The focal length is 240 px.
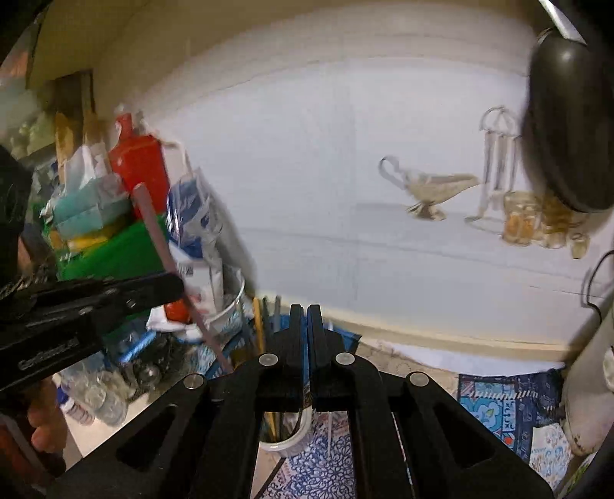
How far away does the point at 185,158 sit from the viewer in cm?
41.9

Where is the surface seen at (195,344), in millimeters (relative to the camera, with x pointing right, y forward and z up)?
(-210, 418, -182)

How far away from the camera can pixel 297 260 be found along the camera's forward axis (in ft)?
1.41

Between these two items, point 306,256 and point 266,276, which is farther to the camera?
point 266,276

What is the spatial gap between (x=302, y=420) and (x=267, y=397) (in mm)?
226

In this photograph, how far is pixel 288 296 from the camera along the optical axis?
1.625 ft

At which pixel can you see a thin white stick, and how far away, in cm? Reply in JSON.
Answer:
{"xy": [329, 433], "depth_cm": 28.1}

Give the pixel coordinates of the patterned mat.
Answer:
(499, 399)

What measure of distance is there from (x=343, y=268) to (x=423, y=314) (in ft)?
0.54

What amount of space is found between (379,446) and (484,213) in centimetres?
31.3

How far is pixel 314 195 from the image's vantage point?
1.137 ft

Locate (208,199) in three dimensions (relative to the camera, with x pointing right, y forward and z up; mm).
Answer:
(-155, 372, 93)

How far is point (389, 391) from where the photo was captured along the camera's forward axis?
65 millimetres

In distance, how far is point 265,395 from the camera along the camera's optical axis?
0.07 m

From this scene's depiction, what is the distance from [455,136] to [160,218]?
56.6 centimetres

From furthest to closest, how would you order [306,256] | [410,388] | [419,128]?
[306,256], [419,128], [410,388]

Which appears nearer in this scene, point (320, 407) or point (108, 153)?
point (320, 407)

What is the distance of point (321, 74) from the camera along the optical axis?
242mm

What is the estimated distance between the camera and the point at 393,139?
0.25m
